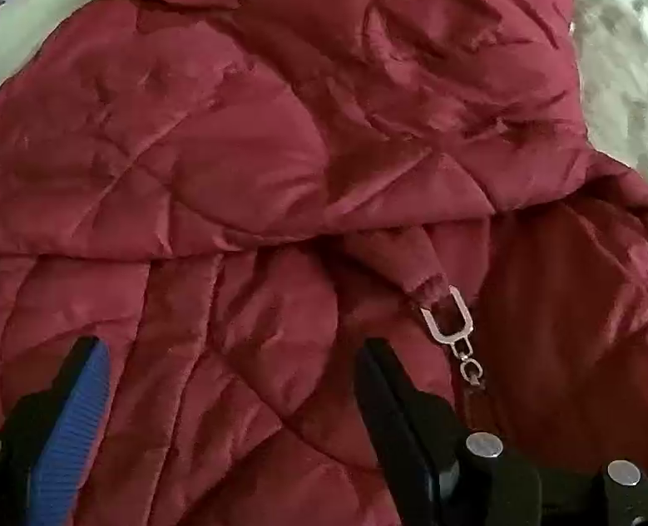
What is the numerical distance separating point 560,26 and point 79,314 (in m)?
0.29

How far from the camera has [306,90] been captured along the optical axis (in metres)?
0.26

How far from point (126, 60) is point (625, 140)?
301mm

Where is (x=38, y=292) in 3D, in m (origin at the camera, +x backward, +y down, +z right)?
(-0.251, 0.020, -0.156)

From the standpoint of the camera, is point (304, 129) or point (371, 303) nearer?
point (371, 303)

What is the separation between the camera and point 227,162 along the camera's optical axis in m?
0.24

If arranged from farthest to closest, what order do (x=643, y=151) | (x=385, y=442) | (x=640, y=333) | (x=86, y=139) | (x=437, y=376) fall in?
(x=86, y=139), (x=643, y=151), (x=437, y=376), (x=640, y=333), (x=385, y=442)

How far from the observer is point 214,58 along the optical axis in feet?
0.89

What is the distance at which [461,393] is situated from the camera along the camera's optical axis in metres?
0.18

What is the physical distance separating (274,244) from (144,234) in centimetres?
6.7

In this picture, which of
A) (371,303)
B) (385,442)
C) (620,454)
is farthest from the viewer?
(371,303)

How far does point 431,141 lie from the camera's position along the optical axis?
22.8cm

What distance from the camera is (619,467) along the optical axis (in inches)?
2.98

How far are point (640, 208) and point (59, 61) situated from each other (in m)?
0.40

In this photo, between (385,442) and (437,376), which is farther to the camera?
(437,376)

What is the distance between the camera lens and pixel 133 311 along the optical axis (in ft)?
0.79

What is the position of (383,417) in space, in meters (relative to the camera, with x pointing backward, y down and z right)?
(-0.097, 0.030, 0.012)

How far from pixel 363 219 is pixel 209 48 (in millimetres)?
146

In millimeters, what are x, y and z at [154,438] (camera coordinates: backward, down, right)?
(-200, 76, -69)

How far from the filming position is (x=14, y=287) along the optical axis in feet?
0.85

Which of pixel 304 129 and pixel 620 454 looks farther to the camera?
pixel 304 129

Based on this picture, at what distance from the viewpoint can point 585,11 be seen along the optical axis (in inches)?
11.43

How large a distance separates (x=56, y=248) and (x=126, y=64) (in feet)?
0.40
